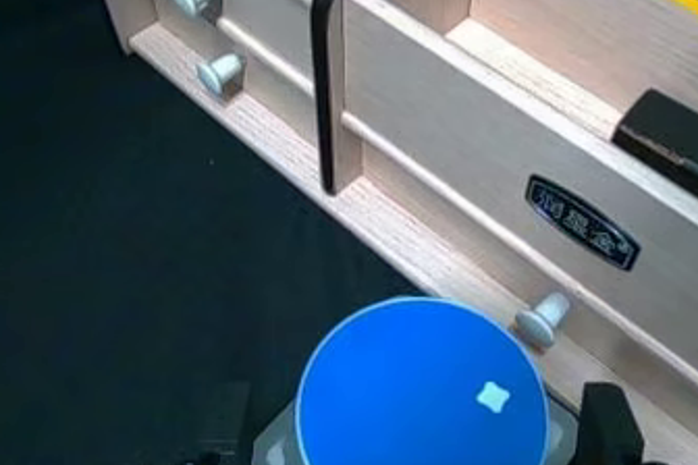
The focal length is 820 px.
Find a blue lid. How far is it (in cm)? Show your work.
Position in the image: (418, 401)
Opposite edges: (298, 421), (545, 421)
Span in the image = 545 - 298 = 247 px
Actual span ≈ 5.2 cm
Depth = focal length × actual span / span in the image = 820 × 5.2 / 247 = 17.3 cm
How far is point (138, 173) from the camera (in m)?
0.28
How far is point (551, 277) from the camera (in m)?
0.21
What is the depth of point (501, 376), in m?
0.18
